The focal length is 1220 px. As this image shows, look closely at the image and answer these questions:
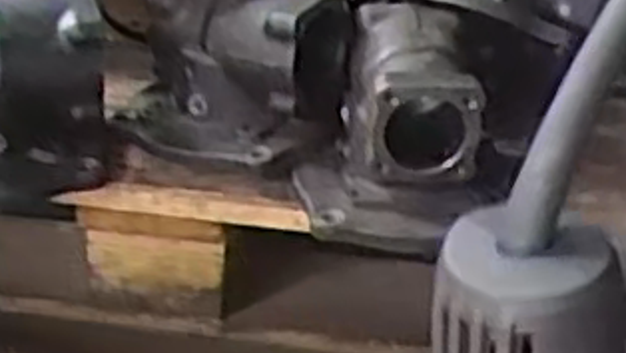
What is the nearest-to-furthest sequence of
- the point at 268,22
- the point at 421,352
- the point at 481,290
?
the point at 481,290 < the point at 268,22 < the point at 421,352

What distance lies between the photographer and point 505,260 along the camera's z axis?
0.952ft

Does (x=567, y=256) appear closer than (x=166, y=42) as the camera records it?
Yes

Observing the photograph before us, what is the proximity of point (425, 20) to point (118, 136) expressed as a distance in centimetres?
22.1

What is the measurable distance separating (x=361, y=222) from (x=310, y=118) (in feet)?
0.303

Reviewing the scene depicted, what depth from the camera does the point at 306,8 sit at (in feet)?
2.604

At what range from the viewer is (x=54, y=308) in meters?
0.891

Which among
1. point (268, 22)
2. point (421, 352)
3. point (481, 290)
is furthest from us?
point (421, 352)

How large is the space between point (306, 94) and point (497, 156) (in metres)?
0.140

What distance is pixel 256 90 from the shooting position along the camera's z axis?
0.813 m

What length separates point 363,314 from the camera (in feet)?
2.887

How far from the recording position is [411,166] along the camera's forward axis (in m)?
0.778

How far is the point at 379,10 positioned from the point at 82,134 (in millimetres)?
215

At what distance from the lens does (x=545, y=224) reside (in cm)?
28.8

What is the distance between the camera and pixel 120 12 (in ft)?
2.884

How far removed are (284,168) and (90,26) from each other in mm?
156

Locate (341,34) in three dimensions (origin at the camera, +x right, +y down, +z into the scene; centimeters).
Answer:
(2.0, -9.7, 84.0)

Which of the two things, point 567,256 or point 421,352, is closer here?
point 567,256

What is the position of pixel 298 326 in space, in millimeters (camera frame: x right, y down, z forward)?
(-11, 108, 880)

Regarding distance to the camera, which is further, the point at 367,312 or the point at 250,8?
the point at 367,312

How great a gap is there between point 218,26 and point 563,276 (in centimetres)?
55.1

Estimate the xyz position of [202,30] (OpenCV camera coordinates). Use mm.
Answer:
(-78, -102, 860)

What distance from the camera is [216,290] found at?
86.0 centimetres
